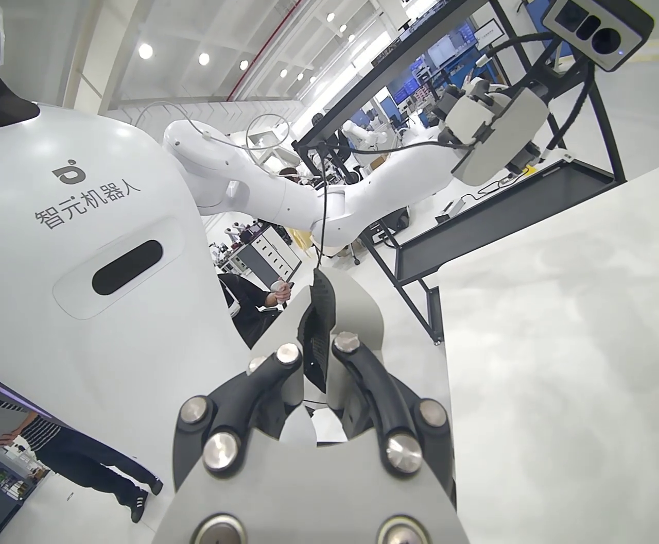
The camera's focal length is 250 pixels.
the spot at pixel x=570, y=273 distance from viewpoint: 1.2 ft
camera range to the spot at pixel x=507, y=201: 3.0 ft
the spot at pixel x=399, y=327 depth (from camera): 4.5 ft
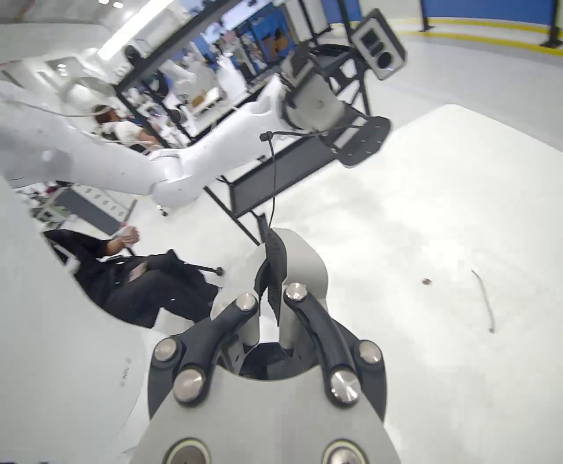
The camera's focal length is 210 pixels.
the spot at pixel x=126, y=221 distance from viewpoint: 8.5 ft
camera range to the spot at pixel x=414, y=150: 1.7 ft
the spot at pixel x=62, y=85 depth (from camera): 10.1 ft
